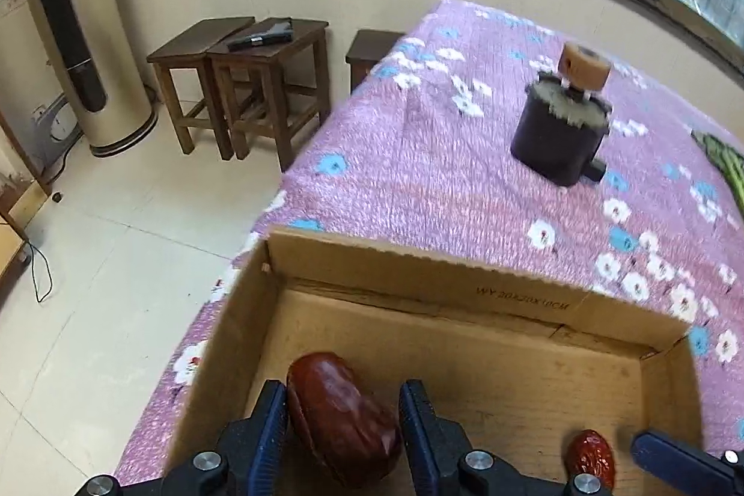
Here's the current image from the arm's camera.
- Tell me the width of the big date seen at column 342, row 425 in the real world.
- 2.5 centimeters
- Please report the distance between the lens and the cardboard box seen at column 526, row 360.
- 14.6 centimeters
